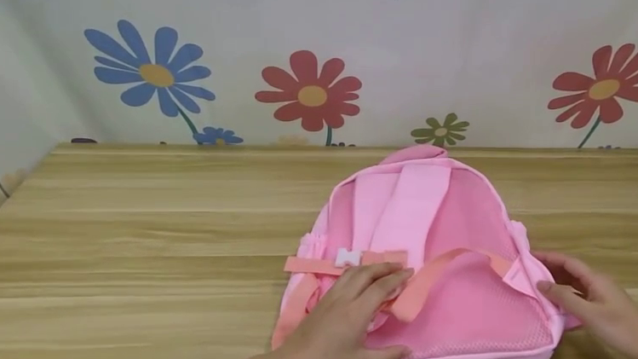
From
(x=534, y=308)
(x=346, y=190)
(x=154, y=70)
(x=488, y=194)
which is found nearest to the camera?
(x=534, y=308)

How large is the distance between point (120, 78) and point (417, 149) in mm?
426

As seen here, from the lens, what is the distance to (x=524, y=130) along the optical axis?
63.8 centimetres

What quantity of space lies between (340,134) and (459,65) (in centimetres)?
22.0

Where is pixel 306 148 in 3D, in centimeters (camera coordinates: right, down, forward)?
(-1.9, -5.7, 69.8)

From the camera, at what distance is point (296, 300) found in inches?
16.47

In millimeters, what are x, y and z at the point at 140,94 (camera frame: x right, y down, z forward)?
(-250, -133, 642)

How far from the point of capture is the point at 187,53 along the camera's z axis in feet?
1.89

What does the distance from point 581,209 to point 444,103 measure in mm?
261

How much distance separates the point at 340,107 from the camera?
632 millimetres

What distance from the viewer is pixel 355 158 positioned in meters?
0.67

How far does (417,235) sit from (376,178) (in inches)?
4.70

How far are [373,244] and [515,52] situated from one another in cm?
34.2

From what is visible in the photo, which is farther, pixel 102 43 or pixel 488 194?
pixel 102 43

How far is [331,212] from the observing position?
0.52 meters

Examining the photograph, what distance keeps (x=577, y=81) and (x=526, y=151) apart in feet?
0.52

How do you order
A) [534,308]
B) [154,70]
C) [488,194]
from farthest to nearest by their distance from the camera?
[154,70] > [488,194] > [534,308]

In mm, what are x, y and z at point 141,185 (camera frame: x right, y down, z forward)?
(-250, 9, 646)

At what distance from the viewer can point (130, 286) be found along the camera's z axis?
0.50 m

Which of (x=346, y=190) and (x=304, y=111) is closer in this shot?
(x=346, y=190)

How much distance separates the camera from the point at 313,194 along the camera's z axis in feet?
1.99

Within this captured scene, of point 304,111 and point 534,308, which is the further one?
point 304,111

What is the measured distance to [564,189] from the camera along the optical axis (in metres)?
0.58
